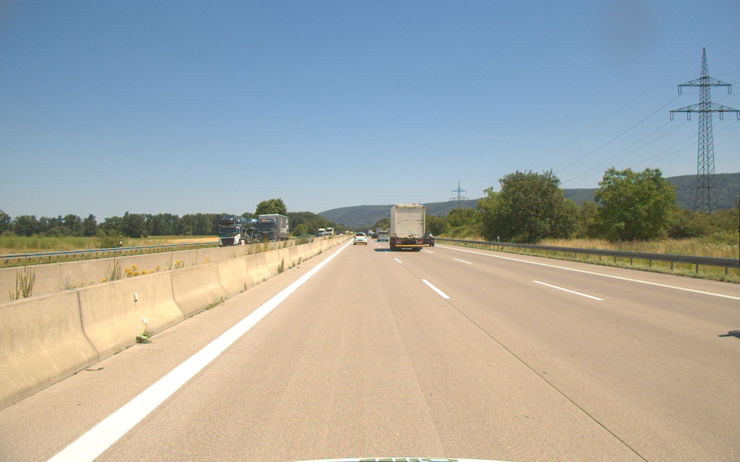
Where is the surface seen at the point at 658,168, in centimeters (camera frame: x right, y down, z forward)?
(2796, -552, 6158)

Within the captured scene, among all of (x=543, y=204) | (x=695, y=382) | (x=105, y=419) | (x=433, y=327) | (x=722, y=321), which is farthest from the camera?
(x=543, y=204)

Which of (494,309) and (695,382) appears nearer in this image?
(695,382)

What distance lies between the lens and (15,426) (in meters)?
4.83

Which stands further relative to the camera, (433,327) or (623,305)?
(623,305)

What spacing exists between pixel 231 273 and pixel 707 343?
10656 mm

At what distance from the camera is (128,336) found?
27.1ft

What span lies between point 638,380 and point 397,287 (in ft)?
37.6

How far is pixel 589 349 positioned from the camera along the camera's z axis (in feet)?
27.6

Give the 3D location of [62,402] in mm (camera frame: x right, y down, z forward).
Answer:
(-2816, 1497, 5587)

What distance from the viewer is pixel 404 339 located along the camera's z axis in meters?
8.97

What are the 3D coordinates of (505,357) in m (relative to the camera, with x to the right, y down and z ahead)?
(1.60, 1.55, 7.72)

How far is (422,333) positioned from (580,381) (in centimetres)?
332

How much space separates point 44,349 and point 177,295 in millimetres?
4610

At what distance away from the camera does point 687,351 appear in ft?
27.3

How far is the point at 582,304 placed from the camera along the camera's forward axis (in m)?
13.7

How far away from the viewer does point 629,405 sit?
5601 millimetres

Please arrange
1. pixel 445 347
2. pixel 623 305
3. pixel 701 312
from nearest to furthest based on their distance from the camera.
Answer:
1. pixel 445 347
2. pixel 701 312
3. pixel 623 305

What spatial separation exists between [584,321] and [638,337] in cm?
168

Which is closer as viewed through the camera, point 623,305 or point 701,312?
point 701,312

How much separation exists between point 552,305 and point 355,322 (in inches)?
203

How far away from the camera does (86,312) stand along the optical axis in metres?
7.41

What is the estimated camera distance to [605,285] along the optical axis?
19178mm
